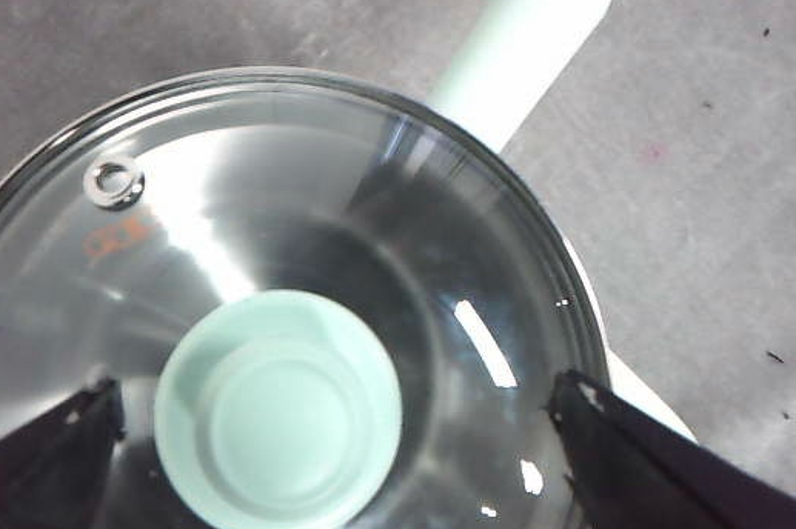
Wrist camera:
Q1. Does the straight side handle lie left or right of the jaws?
A1. Right, no doubt.

Q2. Does the mint-green knob lie left or right of the jaws?
A2. Left, no doubt.

Q3. fingertips to the straight side handle, forward component along the gripper's pointing direction only?
A3. Something like 10cm.

